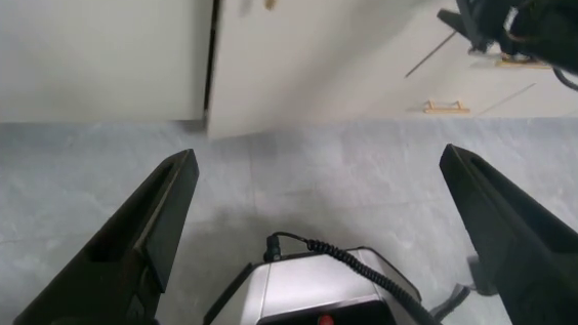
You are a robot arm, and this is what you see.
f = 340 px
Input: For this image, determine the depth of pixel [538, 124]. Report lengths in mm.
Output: 1260 mm
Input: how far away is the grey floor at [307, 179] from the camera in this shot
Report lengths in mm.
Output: 920 mm
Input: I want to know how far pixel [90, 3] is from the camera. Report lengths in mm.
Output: 411 mm
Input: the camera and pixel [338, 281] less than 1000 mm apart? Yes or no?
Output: yes
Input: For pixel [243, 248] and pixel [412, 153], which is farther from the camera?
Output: pixel [412, 153]
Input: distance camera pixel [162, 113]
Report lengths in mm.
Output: 721 mm
